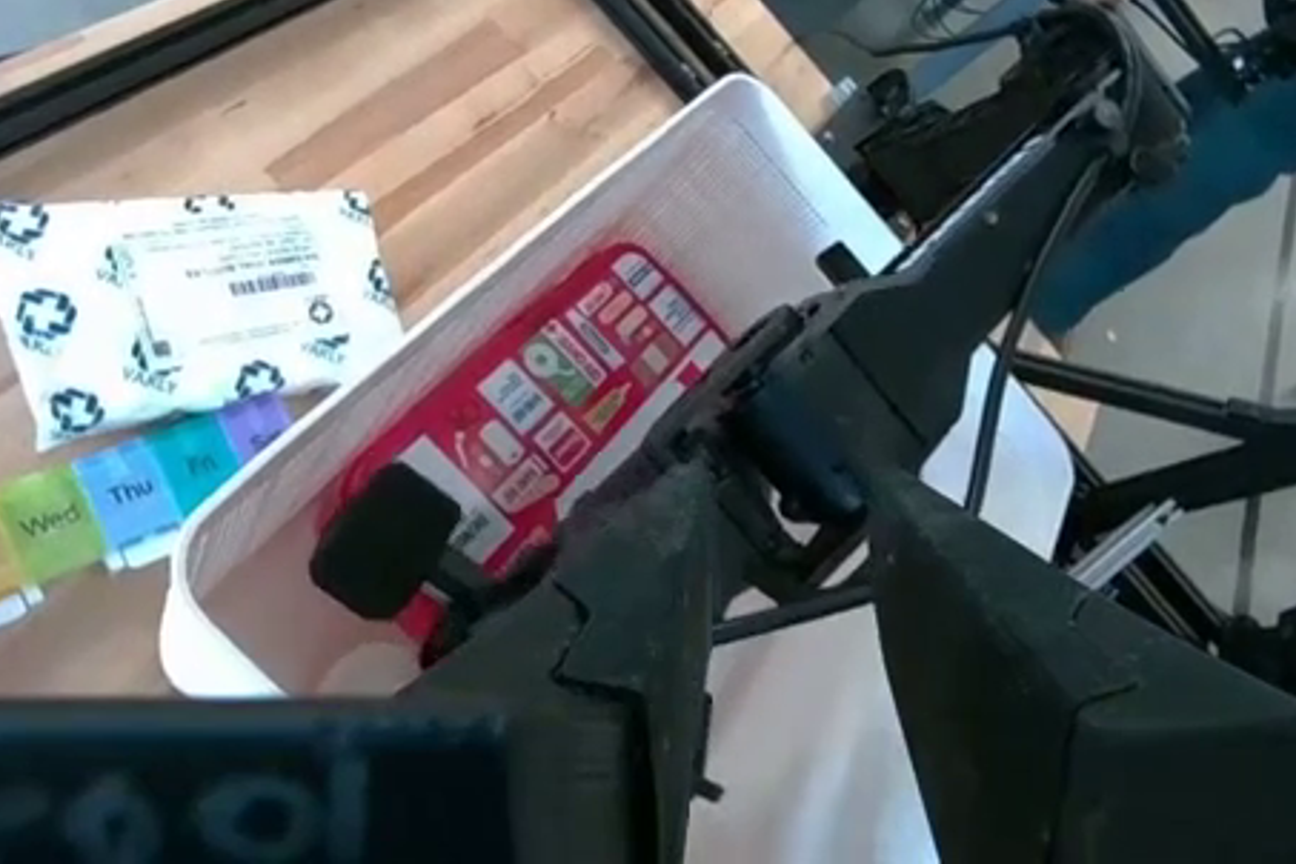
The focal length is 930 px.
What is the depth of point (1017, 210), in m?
0.358
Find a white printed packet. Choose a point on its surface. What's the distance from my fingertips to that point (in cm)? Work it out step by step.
Where the fingertips would meet: pixel (805, 518), depth ≈ 11.0 cm
White printed packet: pixel (181, 304), depth ≈ 44.6 cm
Ahead = object depth − fingertip depth = 44.6 − 11.0 = 33.6 cm
Right of the fingertips ≈ -27.0 cm
Down from the fingertips ≈ -4.4 cm
Total distance = √(ahead² + right² + down²) = √(33.6² + (-27.0)² + (-4.4)²) = 43.3 cm
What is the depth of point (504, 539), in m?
0.445
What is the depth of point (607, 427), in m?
0.502
